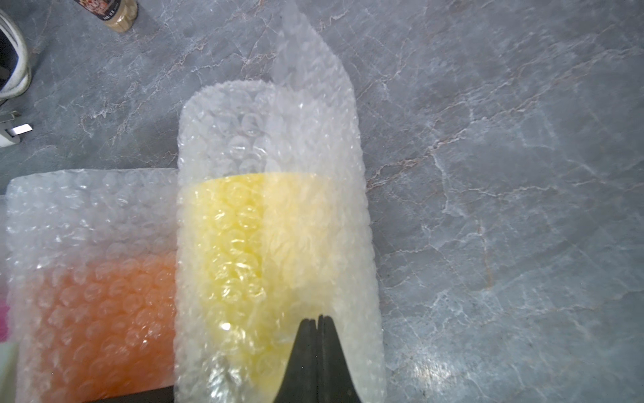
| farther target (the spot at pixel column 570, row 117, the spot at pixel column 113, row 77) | the spot at pixel column 113, row 77 |
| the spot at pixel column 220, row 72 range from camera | 208 mm |
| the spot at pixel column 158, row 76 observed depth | 224 mm |
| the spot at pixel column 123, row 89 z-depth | 233 mm |
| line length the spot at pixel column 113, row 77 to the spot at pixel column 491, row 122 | 352 mm |
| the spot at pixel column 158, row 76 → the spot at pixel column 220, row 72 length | 71 mm |
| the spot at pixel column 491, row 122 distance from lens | 154 mm |
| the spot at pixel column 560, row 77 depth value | 147 mm |
